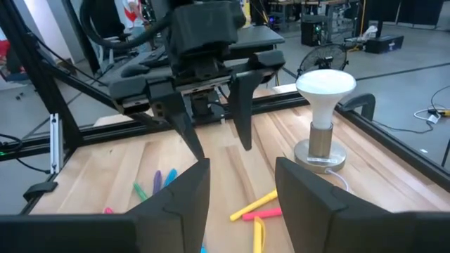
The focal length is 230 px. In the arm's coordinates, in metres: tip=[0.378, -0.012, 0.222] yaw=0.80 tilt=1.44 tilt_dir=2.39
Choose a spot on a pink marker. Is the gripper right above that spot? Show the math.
Pink marker: at (272, 213)
Going straight down, the gripper lands: below the picture
Offset right in the picture ≈ 0.040 m
Offset up in the picture ≈ 0.166 m
Picture right, in the arm's axes = (cos(yaw), sin(yaw)) = (cos(0.80), sin(0.80)) = (0.697, 0.717)
Picture up, in the arm's axes = (-sin(yaw), cos(yaw)) = (-0.717, 0.697)
Move = offset right · picture right + offset up · picture up = 0.040 · (0.697, 0.717) + 0.166 · (-0.717, 0.697) = (-0.091, 0.144) m
Target = tip + move = (0.378, -0.012) + (-0.091, 0.144) = (0.287, 0.132) m
Length of the move = √((-0.091)² + 0.144²) = 0.170 m
Lined up (within 0.02 m)? 0.170 ≥ 0.02, so no
